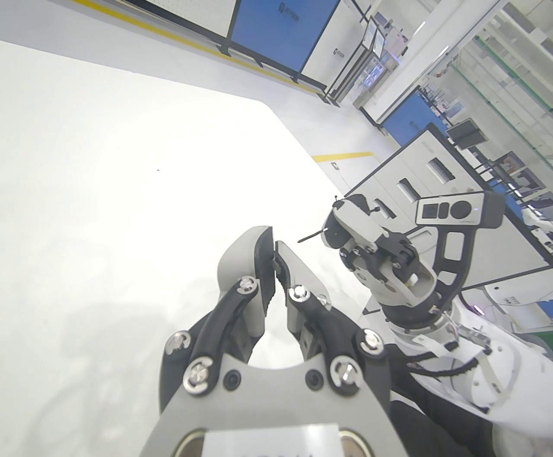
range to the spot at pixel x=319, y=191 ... 489 mm
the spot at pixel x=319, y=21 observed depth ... 2145 mm
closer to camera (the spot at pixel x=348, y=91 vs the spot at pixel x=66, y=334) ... The spot at pixel x=66, y=334
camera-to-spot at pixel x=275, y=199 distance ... 381 mm
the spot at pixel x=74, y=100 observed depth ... 245 mm
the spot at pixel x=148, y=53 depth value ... 1318 mm
